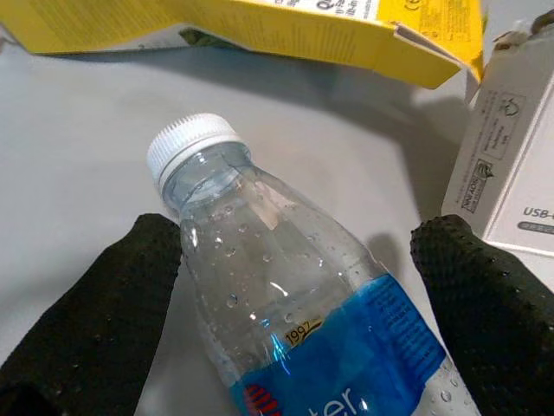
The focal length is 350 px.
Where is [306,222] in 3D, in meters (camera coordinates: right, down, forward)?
(0.008, 0.005, 0.094)

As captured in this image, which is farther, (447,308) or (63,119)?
(63,119)

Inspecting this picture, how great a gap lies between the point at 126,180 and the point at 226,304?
0.067 metres

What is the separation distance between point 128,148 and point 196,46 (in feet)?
0.202

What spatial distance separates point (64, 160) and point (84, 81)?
39mm

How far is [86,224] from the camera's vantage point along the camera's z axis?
117 millimetres

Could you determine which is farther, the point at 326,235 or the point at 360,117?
the point at 360,117

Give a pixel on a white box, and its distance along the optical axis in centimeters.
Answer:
(519, 165), 9.7 centimeters

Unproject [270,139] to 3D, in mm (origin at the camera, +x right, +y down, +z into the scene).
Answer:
(-3, -27, 146)

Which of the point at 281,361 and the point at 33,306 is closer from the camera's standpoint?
the point at 281,361

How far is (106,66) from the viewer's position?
14.9cm

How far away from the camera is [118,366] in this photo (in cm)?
6.3

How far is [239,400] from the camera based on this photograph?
0.083 m

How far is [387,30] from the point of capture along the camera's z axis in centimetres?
12.0

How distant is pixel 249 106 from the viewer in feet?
0.498

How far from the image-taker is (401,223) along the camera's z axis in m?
0.137

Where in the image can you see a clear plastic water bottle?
(294,295)

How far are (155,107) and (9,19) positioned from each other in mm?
61

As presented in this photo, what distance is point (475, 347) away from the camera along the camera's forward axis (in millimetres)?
72
